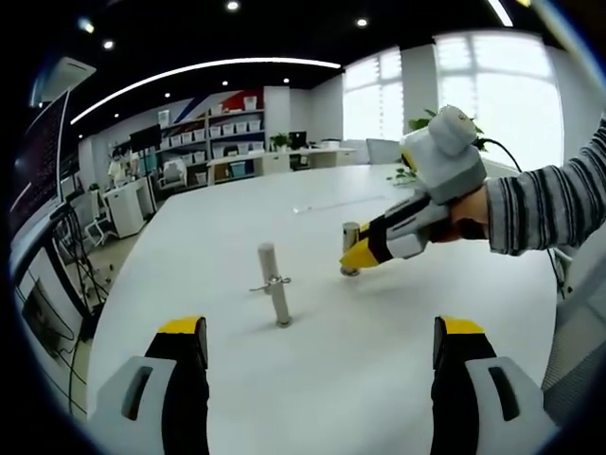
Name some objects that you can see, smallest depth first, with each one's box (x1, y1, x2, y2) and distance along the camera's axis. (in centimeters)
white office chair: [366, 138, 401, 164]; 137.9 cm
green potted plant: [270, 134, 291, 153]; 311.6 cm
white office chair: [158, 159, 187, 190]; 353.8 cm
black monitor: [289, 132, 307, 150]; 354.1 cm
white storage bin: [193, 129, 205, 141]; 394.1 cm
white storage bin: [194, 152, 206, 164]; 415.2 cm
white storage bin: [223, 123, 234, 136]; 417.0 cm
white storage bin: [243, 97, 258, 111]; 419.5 cm
white storage bin: [248, 120, 261, 132]; 444.6 cm
white storage bin: [251, 141, 264, 152]; 462.8 cm

